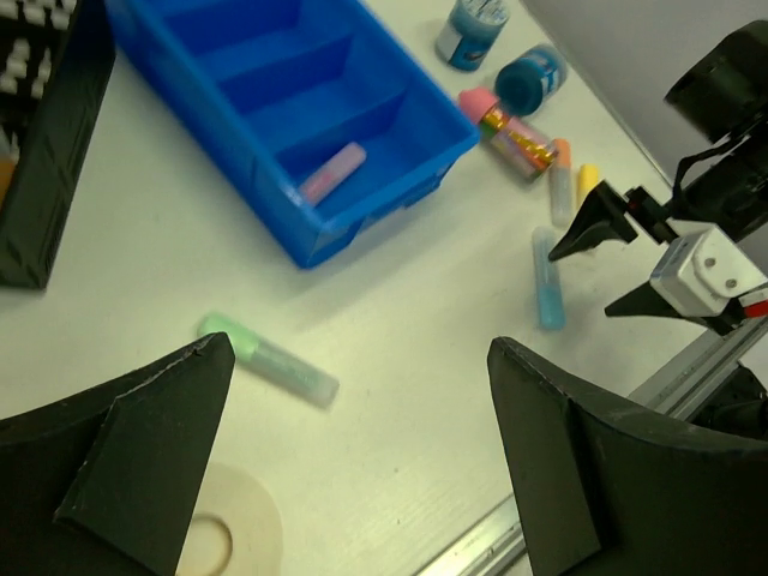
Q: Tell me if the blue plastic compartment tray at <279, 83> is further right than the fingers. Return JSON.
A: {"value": false}
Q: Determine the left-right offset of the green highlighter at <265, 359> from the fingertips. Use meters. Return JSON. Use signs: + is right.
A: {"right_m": -0.080}
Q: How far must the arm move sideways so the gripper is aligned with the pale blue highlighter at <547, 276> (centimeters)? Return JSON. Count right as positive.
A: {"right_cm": 18.1}
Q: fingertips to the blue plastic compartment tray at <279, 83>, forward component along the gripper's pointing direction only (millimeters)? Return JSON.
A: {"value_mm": 355}
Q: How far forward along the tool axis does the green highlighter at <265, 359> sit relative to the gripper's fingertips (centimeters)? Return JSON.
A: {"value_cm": 10.9}
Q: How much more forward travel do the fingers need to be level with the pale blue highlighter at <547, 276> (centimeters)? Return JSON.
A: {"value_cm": 23.9}
